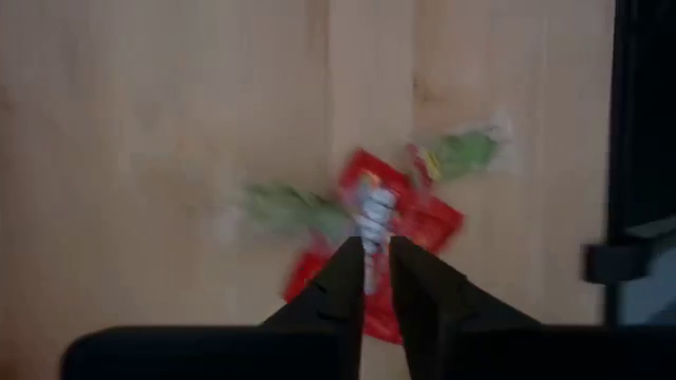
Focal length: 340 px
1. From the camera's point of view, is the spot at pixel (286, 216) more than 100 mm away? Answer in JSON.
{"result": true}
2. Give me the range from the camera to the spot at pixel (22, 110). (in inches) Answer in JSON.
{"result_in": 5.2}
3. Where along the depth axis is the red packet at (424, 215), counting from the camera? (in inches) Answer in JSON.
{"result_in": 7.0}
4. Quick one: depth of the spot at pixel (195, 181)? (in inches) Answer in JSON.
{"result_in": 6.1}
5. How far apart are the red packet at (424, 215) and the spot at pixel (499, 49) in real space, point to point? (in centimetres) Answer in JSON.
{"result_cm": 11.1}
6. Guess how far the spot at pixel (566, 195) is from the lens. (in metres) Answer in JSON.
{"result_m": 0.223}
